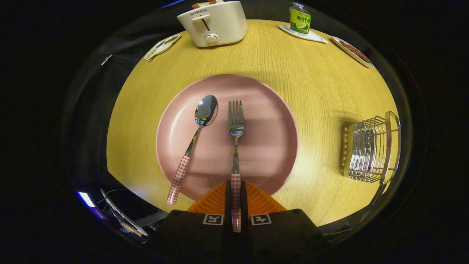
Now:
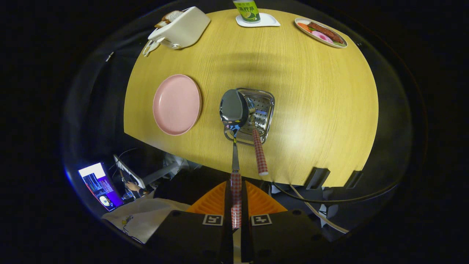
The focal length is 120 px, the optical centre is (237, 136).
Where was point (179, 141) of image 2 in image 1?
hidden
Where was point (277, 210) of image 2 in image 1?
on the gripper
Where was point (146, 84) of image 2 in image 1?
[142, 98]
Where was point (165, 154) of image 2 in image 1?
hidden
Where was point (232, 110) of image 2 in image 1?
moved
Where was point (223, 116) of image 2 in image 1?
moved
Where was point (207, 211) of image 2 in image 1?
on the gripper
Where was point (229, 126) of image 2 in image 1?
moved
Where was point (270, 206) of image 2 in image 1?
on the gripper
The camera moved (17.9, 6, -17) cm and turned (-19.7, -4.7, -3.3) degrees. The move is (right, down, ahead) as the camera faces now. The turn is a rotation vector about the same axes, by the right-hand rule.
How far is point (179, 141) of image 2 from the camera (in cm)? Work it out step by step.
In image 1: hidden, so can't triangulate
Depth ≈ 36.5 cm
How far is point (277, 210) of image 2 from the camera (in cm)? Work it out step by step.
In image 1: it moves with the camera, so can't triangulate
Depth ≈ 7.4 cm
